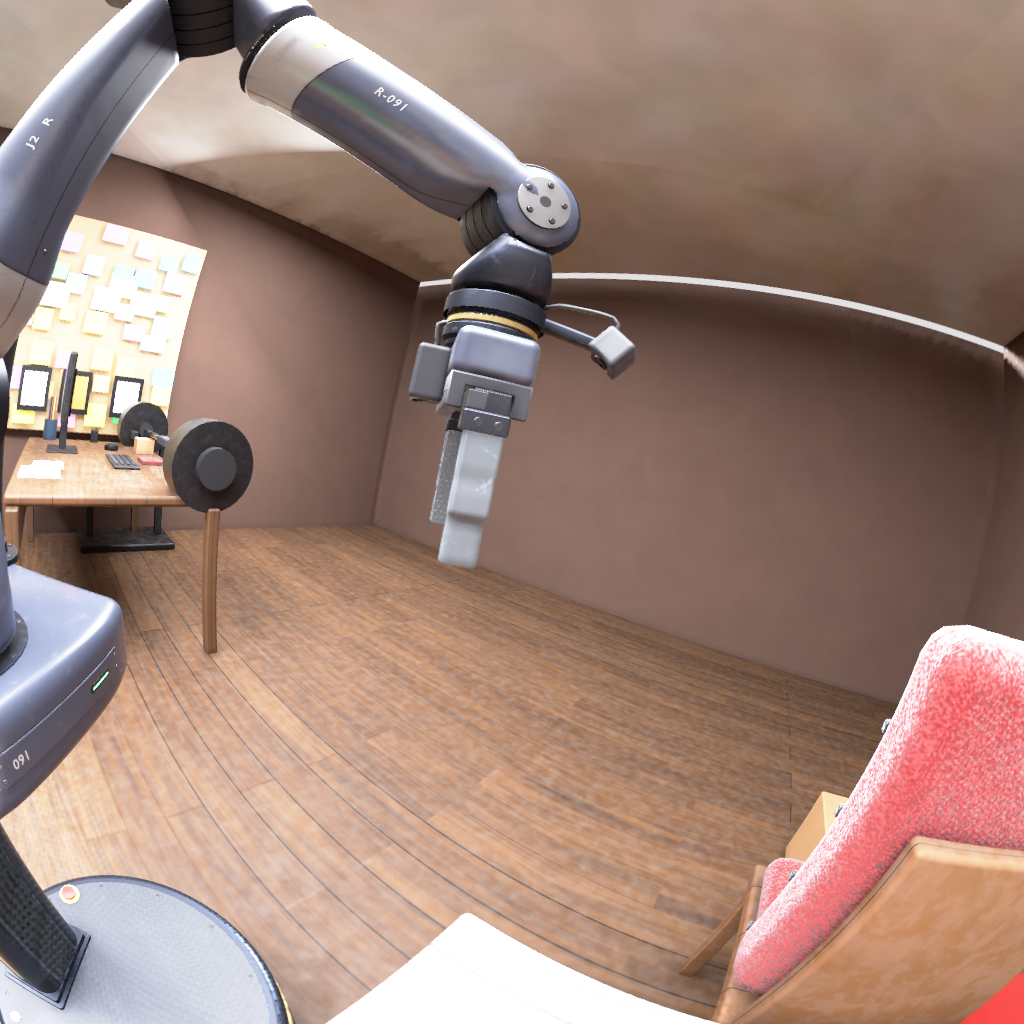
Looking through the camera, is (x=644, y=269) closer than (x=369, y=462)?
Yes

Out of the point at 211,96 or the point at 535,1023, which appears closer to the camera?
the point at 535,1023

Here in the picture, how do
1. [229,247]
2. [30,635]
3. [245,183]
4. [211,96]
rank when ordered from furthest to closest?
[229,247]
[245,183]
[211,96]
[30,635]

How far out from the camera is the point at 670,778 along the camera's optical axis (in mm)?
1628

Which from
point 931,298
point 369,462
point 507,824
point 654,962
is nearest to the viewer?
point 654,962

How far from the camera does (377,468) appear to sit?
5155 mm

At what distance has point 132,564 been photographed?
91.18 inches

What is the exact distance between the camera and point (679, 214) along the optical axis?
239.2 centimetres

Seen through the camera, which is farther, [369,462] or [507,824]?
[369,462]

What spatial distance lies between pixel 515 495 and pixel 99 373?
3.83 m

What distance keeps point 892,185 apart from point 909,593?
2823mm

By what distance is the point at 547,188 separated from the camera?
0.24 m

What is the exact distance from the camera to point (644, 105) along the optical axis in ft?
4.83

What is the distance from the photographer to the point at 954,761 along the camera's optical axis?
0.815 ft

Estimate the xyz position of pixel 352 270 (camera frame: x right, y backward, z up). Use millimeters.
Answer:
(-1664, -4059, 2520)

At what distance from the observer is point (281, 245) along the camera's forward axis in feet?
10.86

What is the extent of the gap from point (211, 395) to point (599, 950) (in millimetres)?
4337

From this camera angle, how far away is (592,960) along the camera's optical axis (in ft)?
2.44

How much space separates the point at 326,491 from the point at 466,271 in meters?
4.78

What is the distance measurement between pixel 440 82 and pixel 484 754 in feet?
10.31

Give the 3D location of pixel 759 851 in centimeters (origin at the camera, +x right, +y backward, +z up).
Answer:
(91.5, -116.2, -125.5)

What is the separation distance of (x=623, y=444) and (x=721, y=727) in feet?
7.97

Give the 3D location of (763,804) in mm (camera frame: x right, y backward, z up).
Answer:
(1076, -1443, -1252)
